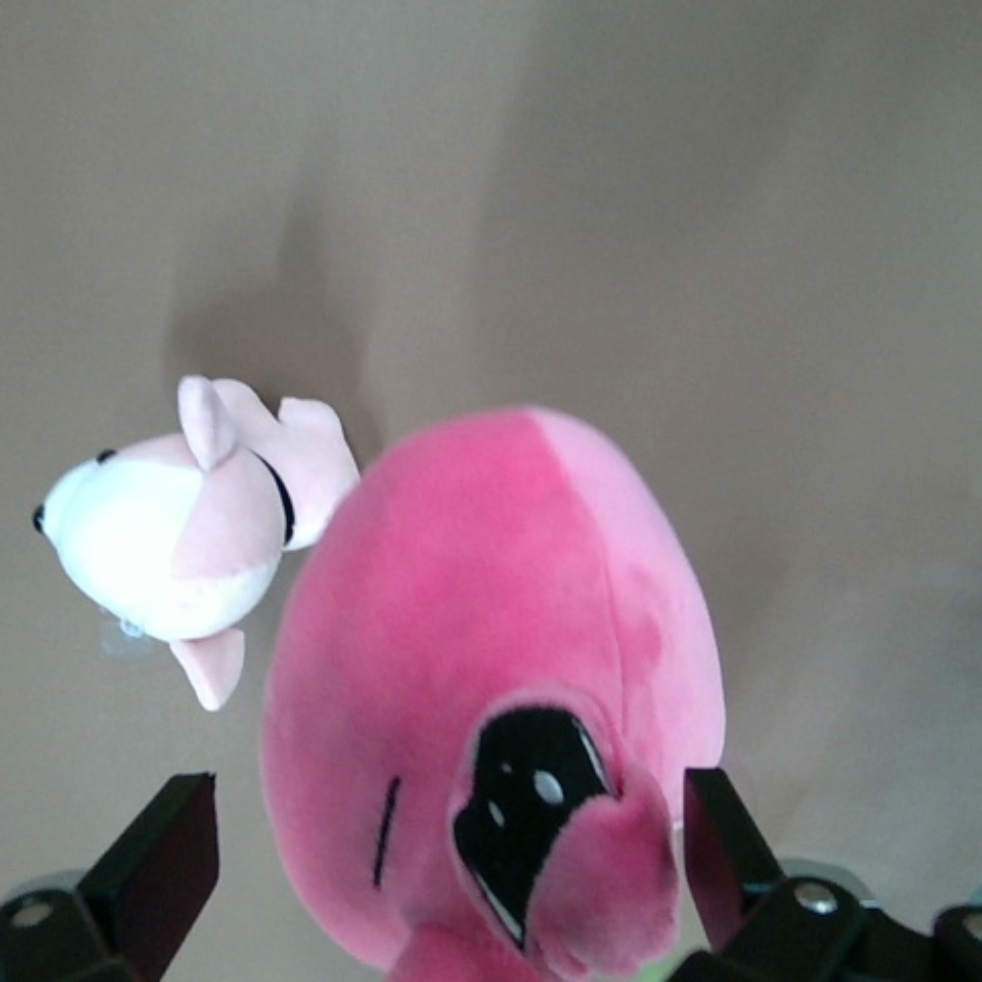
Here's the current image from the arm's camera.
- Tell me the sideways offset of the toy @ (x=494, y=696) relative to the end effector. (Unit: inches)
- 0.4 in to the right
